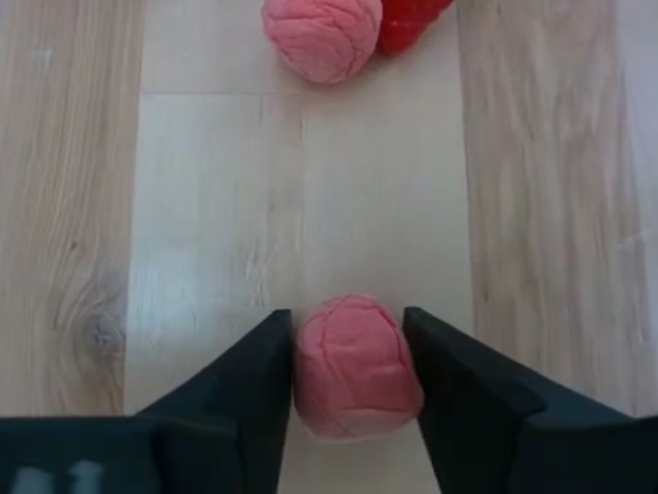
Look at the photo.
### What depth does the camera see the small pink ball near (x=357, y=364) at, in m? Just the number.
0.087

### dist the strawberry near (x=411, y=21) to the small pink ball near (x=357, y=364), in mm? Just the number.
85

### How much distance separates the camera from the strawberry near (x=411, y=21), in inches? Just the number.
4.4

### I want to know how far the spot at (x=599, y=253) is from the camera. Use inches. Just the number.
4.7

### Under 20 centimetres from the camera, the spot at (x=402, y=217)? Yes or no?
yes

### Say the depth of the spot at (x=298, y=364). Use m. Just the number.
0.090

